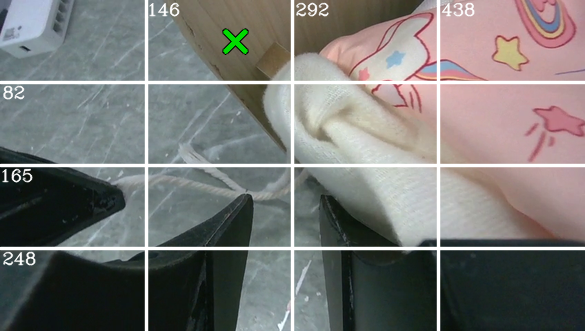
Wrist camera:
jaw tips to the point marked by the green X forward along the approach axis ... 1.9cm
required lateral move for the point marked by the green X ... left
